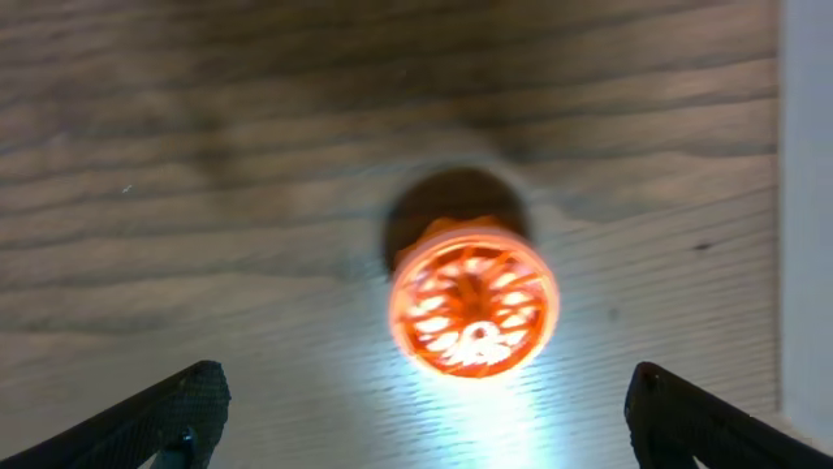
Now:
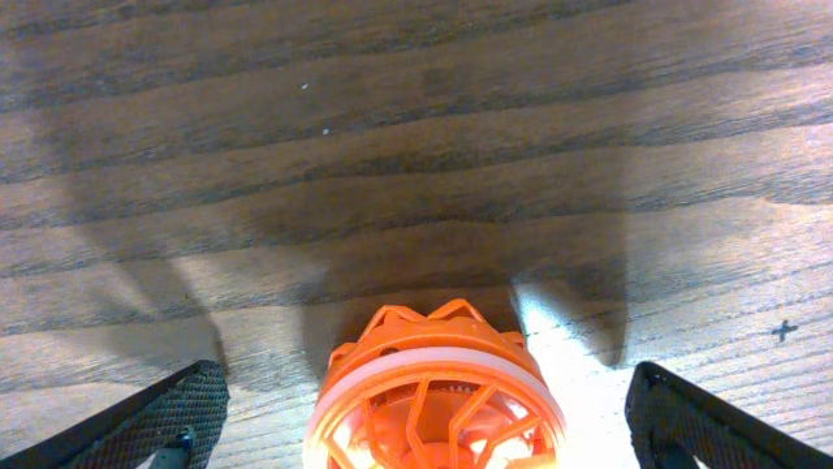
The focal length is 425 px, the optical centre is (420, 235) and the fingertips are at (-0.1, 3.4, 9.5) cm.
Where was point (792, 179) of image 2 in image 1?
[700, 140]
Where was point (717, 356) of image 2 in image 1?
[657, 265]
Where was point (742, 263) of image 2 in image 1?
[672, 196]
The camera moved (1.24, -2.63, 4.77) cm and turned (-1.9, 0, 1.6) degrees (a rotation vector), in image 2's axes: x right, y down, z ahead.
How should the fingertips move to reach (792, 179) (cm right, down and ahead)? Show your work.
Match in image 1: (700, 140)
Lens distortion: small
Corrected for the turn = (700, 140) rotated by (1.9, 0, -1.6) degrees = (699, 117)
Disparity in x = 699 − 792 = -93 px
Pixels from centre = 699 − 420 = 279 px
Depth = (focal length × move right − pixels from centre × move ahead) / disparity = (425 × 1.24 − 279 × 4.77) / (-93) = (527 − 1330.83) / (-93) = -803.83 / (-93) = 8.6 cm
Right of the camera ≈ 7.7 cm
Down from the camera ≈ -1.2 cm
Offset = (right, down, depth) − fingertips = (7.7, -1.2, 8.6) − (-0.1, 3.4, 9.5) = (7.8, -4.6, -0.9) cm
Between the fingers? no
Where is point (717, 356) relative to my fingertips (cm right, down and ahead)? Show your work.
Match in image 1: (657, 265)
Lens distortion: small
Corrected for the turn = (657, 265) rotated by (1.9, 0, -1.6) degrees = (657, 244)
Disparity in y = 244 − 356 = -112 px
Pixels from centre = 244 − 235 = 9 px
Depth = (focal length × move down − pixels from centre × move ahead) / disparity = (425 × (-2.63) − 9 × 4.77) / (-112) = (-1117.75 − 42.93) / (-112) = -1160.68 / (-112) = 10.4 cm
Right of the camera = (x − centre x) × depth / focal length = (717 − 420) × 10.4 / 425 = 7.3 cm
Down from the camera = (y − centre y) × depth / focal length = (356 − 235) × 10.4 / 425 = 3.0 cm
Offset = (right, down, depth) − fingertips = (7.3, 3.0, 10.4) − (-0.1, 3.4, 9.5) = (7.4, -0.4, 0.9) cm
Between the fingers? no
